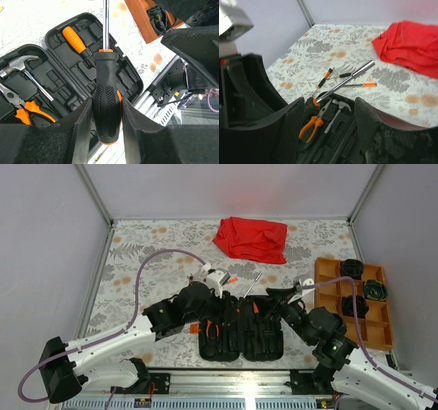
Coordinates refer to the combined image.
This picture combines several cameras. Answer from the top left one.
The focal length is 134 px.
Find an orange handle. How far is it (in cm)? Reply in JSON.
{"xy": [74, 39], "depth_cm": 29.6}
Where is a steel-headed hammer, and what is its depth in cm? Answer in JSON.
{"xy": [19, 63], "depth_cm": 25.0}
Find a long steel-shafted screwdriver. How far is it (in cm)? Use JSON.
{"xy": [106, 71], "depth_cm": 12.5}
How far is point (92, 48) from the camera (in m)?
0.33
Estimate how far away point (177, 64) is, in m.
0.47
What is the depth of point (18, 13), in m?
0.28
